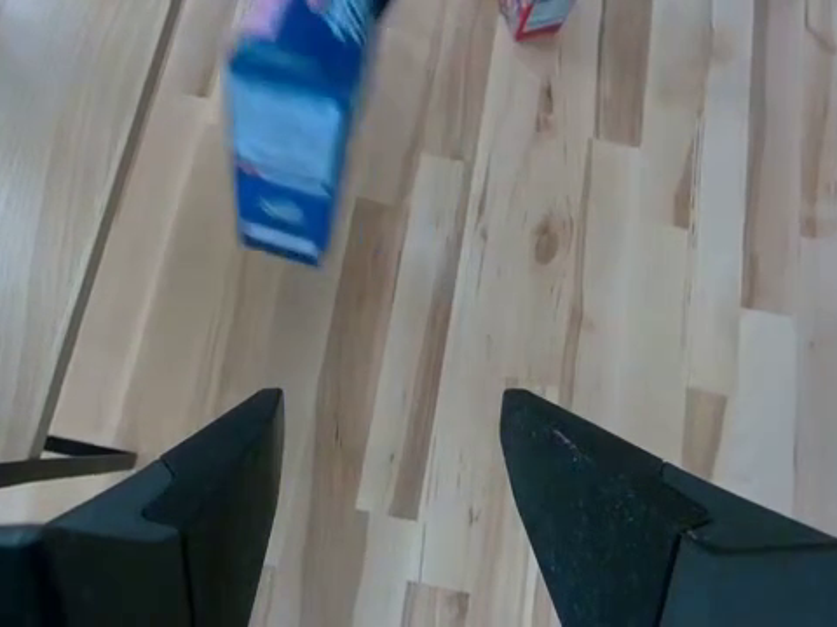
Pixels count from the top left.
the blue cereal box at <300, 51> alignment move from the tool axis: 2.5 centimetres to the left / 7.3 centimetres up
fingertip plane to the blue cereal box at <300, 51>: 8.7 centimetres
